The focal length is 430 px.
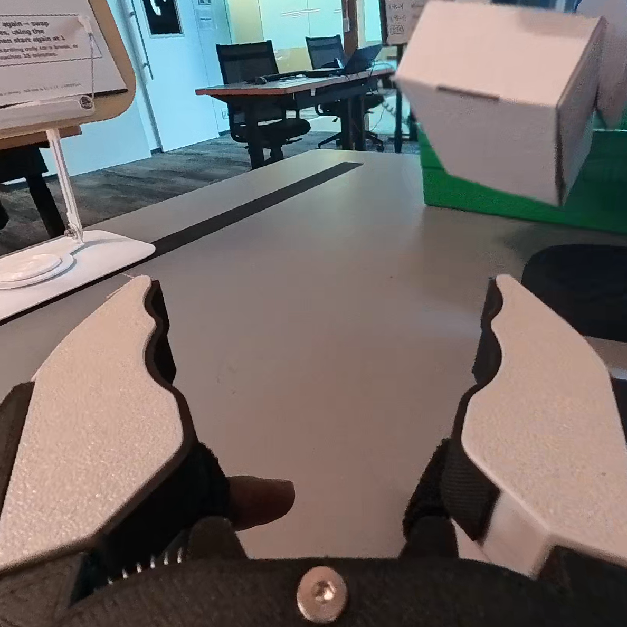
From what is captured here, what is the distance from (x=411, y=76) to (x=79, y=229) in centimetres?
43.0

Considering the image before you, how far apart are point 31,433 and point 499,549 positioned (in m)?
0.080

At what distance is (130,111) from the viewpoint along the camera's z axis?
460.6cm

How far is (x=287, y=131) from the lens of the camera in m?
3.043

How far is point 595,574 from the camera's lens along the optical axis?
55 mm

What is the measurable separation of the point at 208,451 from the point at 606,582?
210mm

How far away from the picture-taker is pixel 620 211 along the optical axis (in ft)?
1.331

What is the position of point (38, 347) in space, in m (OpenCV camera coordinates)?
(-0.221, 0.026, 0.351)

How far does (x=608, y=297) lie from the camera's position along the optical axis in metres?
0.293

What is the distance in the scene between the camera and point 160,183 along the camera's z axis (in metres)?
3.831

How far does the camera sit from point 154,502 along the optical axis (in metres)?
0.067

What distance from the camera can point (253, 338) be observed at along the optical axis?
0.332m

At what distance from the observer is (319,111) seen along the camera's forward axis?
3.924m

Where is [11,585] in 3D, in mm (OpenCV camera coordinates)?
(-38, 34, 57)

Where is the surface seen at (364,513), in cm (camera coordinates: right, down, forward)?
(2.4, 9.2, 20.0)
